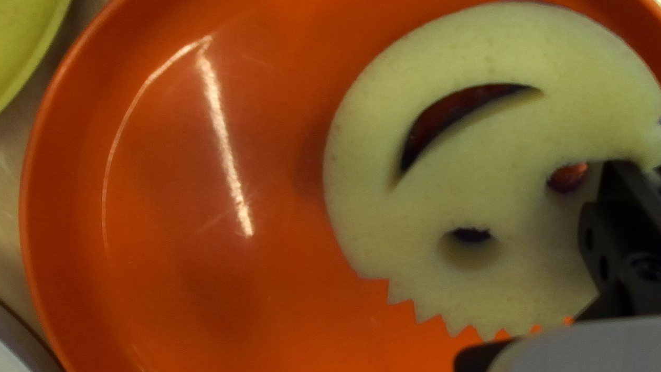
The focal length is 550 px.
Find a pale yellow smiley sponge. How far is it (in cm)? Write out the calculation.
Pixel: (508, 128)
Opposite edges: (406, 300), (581, 14)
Apparent size = sqrt((581 - 406)^2 + (300 - 14)^2) = 335 px
Real size: about 9.6 cm
Distance from the camera = focal length * real size / apparent size = 550 * 9.6 / 335 = 15.8 cm
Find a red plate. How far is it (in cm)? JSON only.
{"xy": [172, 297], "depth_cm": 22.0}
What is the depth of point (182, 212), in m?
0.206
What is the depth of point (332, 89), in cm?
19.1
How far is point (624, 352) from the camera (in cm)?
7.3
